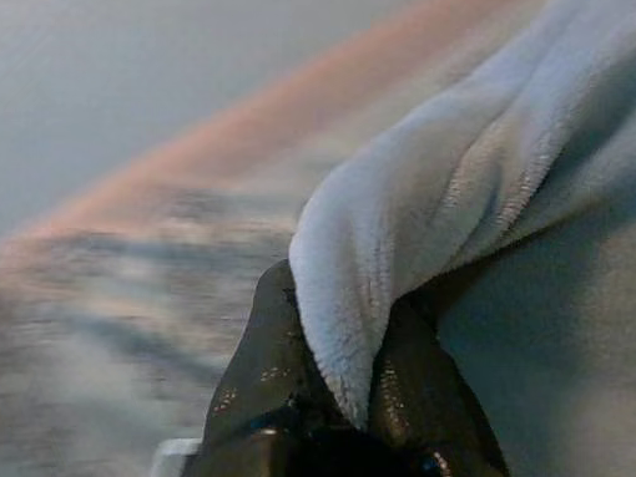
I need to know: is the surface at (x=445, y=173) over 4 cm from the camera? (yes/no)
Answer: Yes.
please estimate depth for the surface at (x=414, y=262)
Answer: 7.2 cm.
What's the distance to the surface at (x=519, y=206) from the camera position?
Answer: 8.1 cm.
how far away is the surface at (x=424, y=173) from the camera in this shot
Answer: 7.7 cm.
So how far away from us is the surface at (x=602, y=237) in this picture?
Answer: 8.6 cm.
